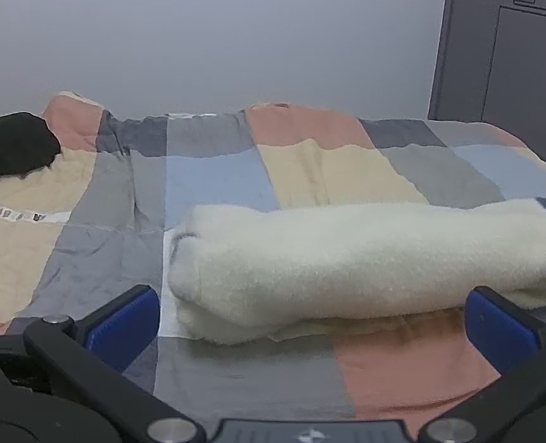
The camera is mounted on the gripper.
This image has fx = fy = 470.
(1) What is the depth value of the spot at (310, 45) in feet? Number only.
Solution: 5.8
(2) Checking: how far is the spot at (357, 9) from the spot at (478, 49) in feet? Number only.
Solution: 1.7
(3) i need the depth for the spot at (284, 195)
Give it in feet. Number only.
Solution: 2.3
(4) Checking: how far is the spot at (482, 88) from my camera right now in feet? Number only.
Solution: 5.5
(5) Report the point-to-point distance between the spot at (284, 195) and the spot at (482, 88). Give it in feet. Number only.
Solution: 4.4
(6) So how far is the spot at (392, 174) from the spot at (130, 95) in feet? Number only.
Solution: 4.3
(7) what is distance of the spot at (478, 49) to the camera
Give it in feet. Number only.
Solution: 5.5
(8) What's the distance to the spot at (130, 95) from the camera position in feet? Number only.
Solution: 5.8
